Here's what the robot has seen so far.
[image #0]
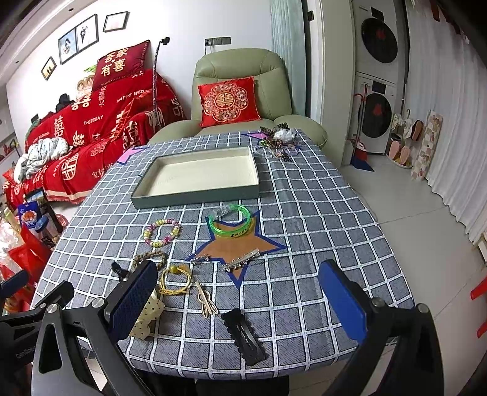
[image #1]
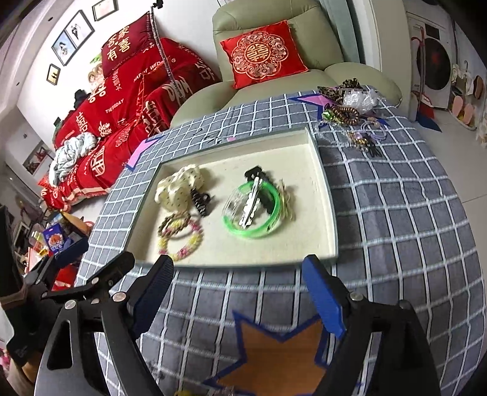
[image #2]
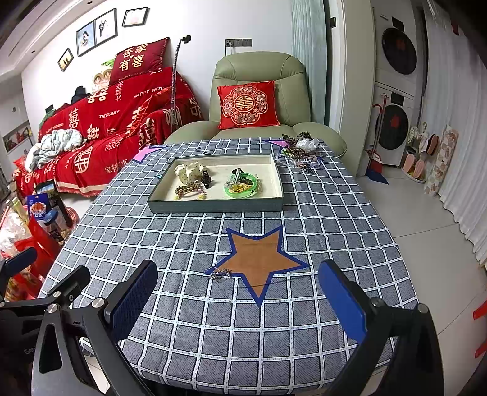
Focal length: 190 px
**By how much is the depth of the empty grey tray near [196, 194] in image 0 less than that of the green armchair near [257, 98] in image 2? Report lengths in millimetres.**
796 millimeters

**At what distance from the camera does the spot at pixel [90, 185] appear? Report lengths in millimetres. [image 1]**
1341 millimeters

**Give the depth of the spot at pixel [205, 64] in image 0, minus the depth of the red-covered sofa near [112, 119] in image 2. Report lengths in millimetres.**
-233 millimeters

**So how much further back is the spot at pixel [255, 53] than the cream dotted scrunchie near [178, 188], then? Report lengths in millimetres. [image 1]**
518 millimeters

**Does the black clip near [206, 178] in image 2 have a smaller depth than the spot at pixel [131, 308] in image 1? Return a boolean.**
False

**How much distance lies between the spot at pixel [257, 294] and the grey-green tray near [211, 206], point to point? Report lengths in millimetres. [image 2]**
198 millimeters

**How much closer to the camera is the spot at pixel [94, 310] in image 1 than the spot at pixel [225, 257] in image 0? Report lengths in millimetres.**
236 millimeters

